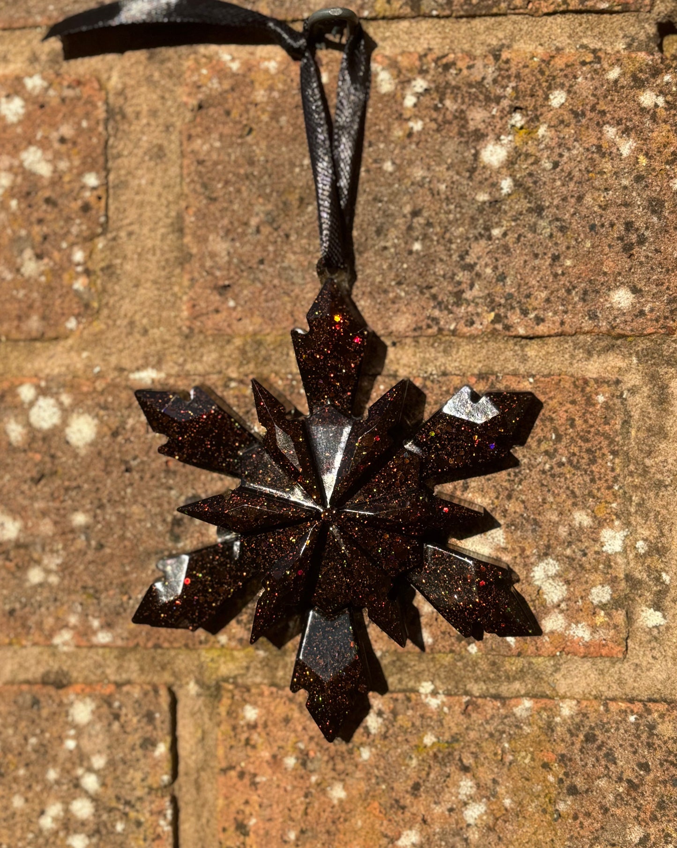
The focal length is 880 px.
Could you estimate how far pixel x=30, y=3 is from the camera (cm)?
Pixel x=30, y=3 sits about 22.4 cm away.
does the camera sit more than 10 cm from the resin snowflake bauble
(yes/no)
Yes.
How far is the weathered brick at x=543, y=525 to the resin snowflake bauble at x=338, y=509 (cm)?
About 4.9 cm, straight-line.
